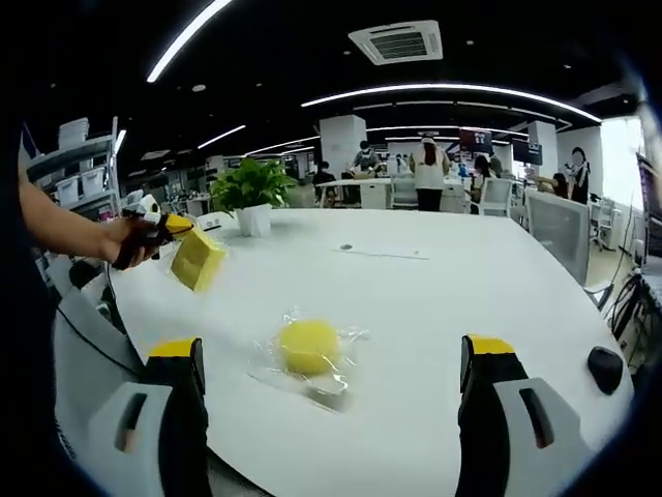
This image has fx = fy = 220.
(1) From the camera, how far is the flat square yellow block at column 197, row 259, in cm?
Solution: Maybe 28.4 cm.
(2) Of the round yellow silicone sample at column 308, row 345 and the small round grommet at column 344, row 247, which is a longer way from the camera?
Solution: The small round grommet.
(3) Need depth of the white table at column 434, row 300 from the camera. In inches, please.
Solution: 14.6 in or so.
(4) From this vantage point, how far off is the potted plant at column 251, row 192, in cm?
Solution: Looks like 81.2 cm.
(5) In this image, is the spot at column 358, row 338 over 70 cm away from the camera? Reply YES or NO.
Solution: NO
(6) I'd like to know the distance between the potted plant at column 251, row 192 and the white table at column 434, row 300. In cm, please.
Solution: Roughly 74.9 cm.
